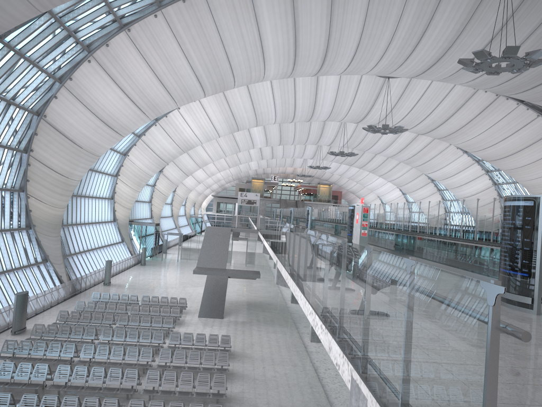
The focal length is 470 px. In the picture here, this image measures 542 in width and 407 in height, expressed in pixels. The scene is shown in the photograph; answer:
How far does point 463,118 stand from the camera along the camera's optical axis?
46.6m

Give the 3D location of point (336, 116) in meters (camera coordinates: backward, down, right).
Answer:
(-49.75, -9.17, 6.93)

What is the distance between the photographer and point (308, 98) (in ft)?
149

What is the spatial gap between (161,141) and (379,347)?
1736 inches

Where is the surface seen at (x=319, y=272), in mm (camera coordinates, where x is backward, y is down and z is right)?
(-6174, 902, 644)

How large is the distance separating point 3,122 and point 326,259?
904 inches

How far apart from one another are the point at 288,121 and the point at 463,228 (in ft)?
120

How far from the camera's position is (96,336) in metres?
20.3

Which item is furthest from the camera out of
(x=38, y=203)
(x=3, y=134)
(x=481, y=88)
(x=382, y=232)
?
(x=481, y=88)

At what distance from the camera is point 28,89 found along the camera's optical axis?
23418 mm

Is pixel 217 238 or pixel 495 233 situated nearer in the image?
pixel 495 233

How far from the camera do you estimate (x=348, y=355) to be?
4318 mm

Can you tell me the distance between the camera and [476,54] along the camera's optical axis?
72.0 feet

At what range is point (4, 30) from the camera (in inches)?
612

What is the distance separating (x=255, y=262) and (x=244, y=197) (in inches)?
1024

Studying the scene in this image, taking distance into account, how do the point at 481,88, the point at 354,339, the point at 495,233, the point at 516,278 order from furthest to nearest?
the point at 481,88 → the point at 495,233 → the point at 516,278 → the point at 354,339

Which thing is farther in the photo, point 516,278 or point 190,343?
point 190,343

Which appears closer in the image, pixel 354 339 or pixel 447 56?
pixel 354 339

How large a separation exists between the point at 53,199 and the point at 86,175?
802cm

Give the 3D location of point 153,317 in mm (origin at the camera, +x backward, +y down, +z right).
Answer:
(-24265, 5897, -6088)

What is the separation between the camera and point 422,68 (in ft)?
106

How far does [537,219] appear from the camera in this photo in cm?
740

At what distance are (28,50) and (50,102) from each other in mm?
5200
